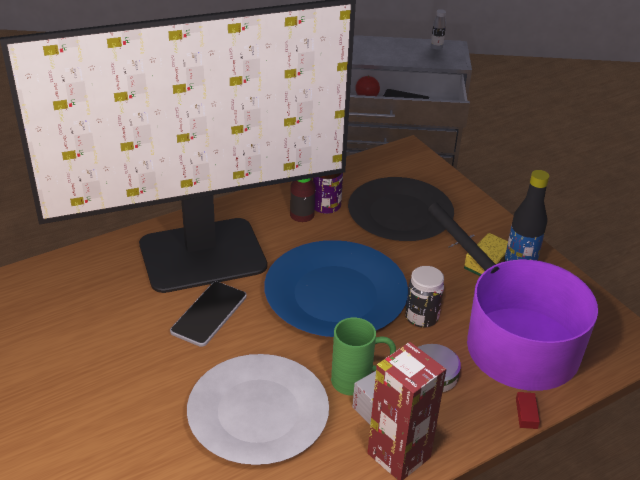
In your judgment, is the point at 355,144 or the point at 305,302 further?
the point at 355,144

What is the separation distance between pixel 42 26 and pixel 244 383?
321.5 centimetres

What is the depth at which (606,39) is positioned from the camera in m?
4.086

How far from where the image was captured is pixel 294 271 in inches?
65.31

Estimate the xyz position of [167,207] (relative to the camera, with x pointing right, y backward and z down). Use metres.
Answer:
(-0.543, -3.171, -0.116)

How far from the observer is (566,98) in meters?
3.866

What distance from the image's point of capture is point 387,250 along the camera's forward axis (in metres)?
1.730

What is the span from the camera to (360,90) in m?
2.891

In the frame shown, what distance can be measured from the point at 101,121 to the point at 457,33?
2930 millimetres

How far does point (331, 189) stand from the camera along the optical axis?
5.802 ft

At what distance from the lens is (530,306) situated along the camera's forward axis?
160.0 cm

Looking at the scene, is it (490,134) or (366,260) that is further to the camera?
(490,134)

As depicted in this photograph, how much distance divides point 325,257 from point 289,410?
0.373m

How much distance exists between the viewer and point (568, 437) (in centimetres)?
243.3

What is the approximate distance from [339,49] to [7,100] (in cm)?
257.3

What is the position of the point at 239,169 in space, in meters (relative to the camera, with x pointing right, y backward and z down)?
(-0.144, -1.598, -0.126)

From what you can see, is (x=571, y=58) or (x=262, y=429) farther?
(x=571, y=58)
